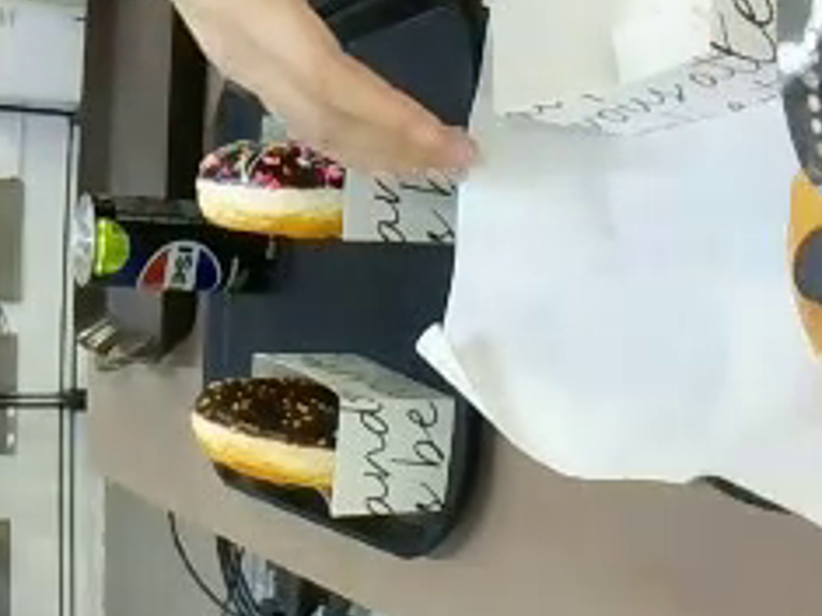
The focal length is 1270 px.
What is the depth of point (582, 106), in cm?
38.8
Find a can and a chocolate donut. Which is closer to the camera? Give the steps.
Can: at (162, 246), depth: about 70.4 cm
Chocolate donut: at (264, 425), depth: about 56.9 cm
Comparison: 56.9 < 70.4
Closer: chocolate donut
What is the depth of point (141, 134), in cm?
100.3
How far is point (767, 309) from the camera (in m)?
0.37
